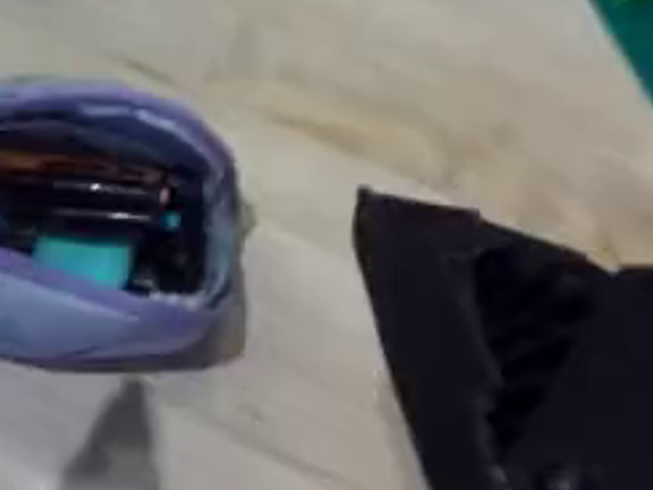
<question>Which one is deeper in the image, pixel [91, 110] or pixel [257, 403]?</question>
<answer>pixel [257, 403]</answer>
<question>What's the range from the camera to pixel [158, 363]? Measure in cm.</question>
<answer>42.0</answer>
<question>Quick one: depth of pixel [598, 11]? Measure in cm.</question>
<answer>48.6</answer>
